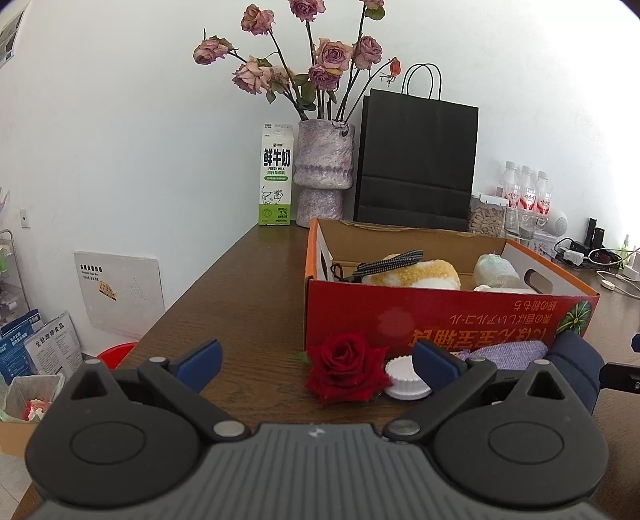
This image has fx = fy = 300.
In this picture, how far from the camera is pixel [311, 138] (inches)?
22.9 in.

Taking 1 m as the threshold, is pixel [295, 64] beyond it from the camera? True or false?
False.

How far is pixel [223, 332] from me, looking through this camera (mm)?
268 mm.

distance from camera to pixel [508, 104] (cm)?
60.0 cm.

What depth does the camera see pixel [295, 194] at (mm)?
677 mm.

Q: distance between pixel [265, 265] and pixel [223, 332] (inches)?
7.1 in.

